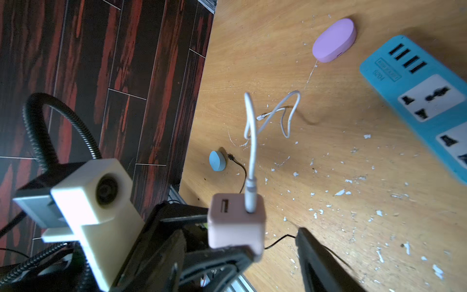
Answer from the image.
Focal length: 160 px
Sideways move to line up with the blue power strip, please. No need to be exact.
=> 191 mm right
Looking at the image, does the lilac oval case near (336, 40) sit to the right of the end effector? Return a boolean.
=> true
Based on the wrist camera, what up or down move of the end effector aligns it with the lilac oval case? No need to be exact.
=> 110 mm up
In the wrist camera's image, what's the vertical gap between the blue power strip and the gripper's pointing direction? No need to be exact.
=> 58 mm up
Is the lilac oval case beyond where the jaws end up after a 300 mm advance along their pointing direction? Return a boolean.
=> false
